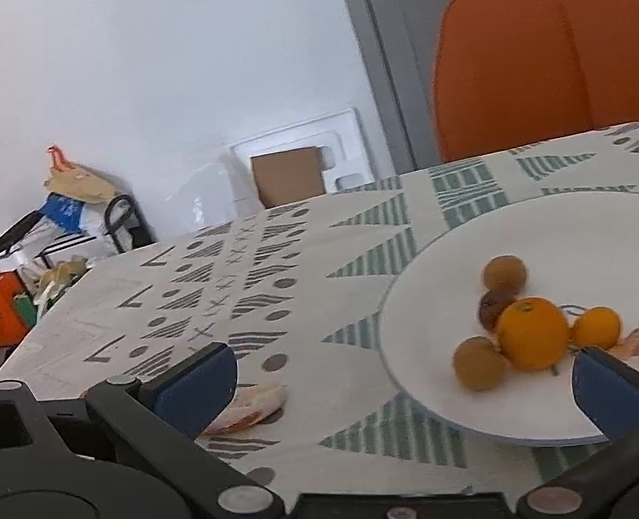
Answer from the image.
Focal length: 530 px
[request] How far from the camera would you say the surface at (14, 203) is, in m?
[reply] 2.070 m
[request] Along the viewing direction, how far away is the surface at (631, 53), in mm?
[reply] 641 mm
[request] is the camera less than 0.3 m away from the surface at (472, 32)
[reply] No
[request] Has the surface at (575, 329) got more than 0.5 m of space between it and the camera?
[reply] No
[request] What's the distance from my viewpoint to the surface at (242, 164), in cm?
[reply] 181.8 cm
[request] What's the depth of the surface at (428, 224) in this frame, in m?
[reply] 0.428 m
